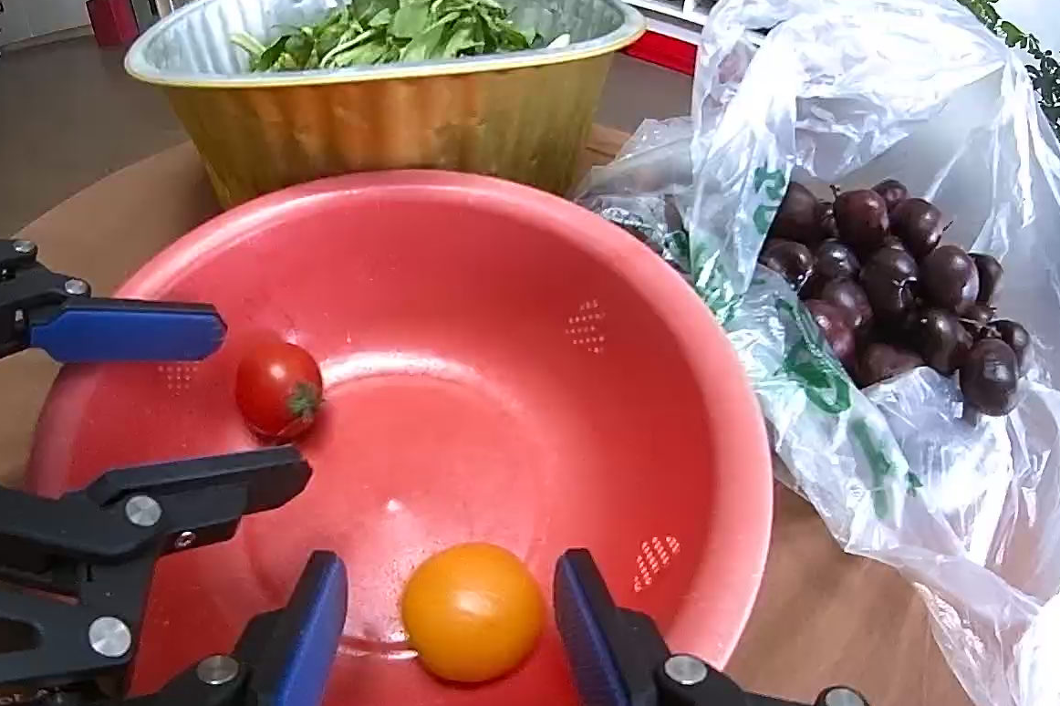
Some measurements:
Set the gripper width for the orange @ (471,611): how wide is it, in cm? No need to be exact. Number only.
4
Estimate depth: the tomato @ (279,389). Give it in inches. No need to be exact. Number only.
6
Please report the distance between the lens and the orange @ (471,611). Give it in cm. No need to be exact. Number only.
13
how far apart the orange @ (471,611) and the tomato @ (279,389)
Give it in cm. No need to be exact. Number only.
9
